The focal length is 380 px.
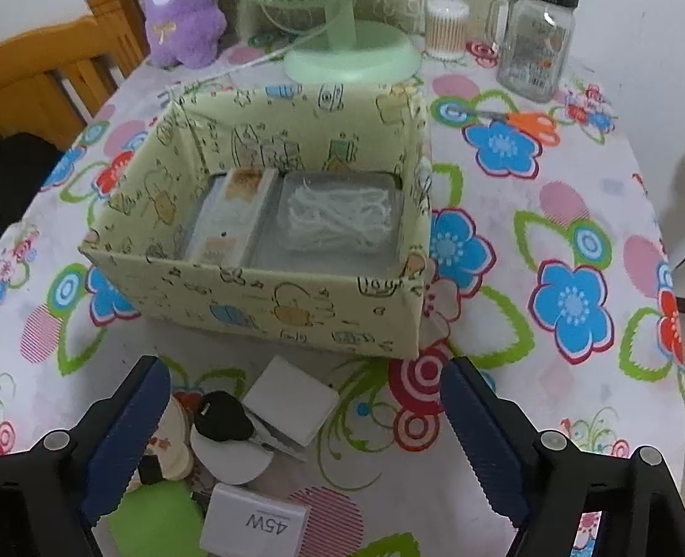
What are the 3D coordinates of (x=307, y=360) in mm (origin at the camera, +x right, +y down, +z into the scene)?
(-23, 56, 253)

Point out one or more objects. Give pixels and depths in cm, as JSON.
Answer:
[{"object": "black car key", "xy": [220, 420], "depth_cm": 21.0}, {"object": "white square charger", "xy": [292, 399], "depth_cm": 21.8}, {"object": "pale green patterned box", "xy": [270, 306], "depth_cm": 18.9}]

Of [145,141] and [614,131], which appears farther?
[614,131]

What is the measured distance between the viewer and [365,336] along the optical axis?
0.675ft

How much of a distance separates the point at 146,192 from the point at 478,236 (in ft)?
0.83

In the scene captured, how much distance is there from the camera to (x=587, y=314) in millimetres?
252

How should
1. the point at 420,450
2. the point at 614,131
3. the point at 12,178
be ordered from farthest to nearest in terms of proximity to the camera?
1. the point at 12,178
2. the point at 614,131
3. the point at 420,450

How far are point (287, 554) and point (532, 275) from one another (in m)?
0.25

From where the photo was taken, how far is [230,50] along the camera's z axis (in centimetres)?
47.4

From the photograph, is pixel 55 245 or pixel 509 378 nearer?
pixel 509 378

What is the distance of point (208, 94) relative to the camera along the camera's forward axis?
0.25m

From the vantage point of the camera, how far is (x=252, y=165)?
0.993 feet

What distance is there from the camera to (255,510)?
184 mm

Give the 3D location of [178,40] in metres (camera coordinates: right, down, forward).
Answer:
(-0.218, -0.325, 0.413)

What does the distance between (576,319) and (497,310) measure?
0.224 feet

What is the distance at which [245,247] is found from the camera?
26.2 centimetres

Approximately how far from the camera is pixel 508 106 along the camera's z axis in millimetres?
372

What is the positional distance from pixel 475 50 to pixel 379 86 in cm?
31.4
